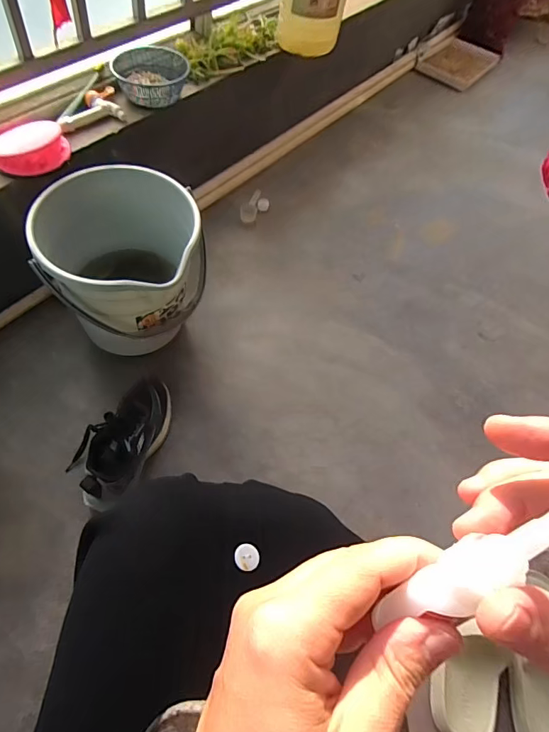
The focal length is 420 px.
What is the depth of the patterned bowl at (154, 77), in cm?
94.9
